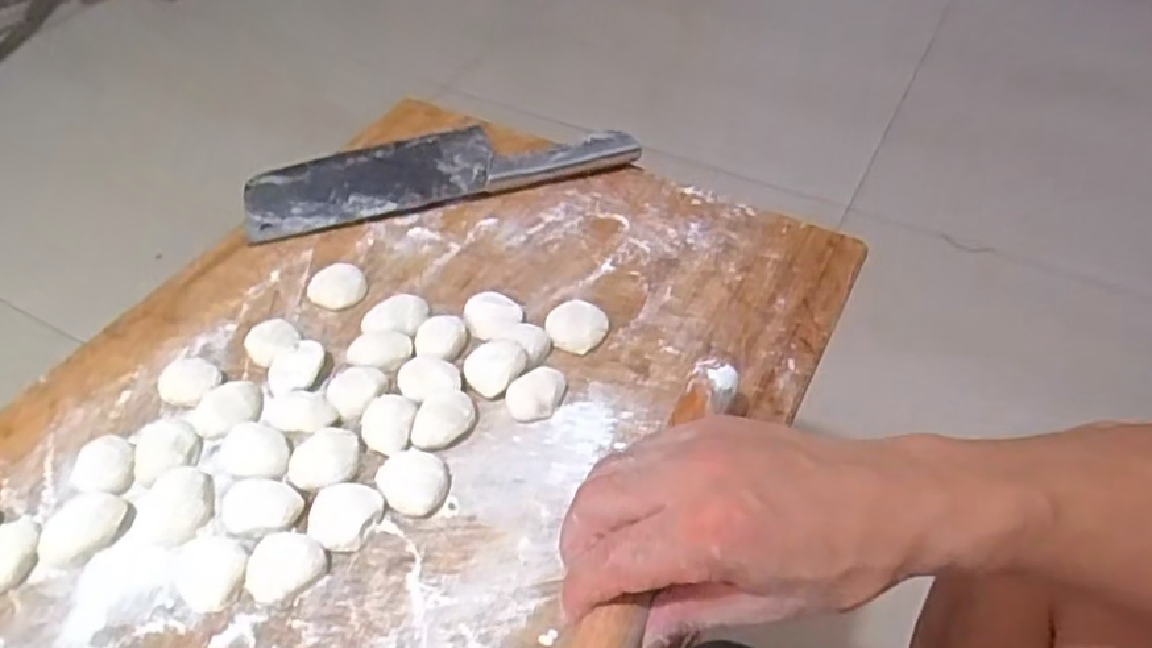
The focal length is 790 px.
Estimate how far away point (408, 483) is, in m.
0.40
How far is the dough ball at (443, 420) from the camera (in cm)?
43.1
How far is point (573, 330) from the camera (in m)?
0.48
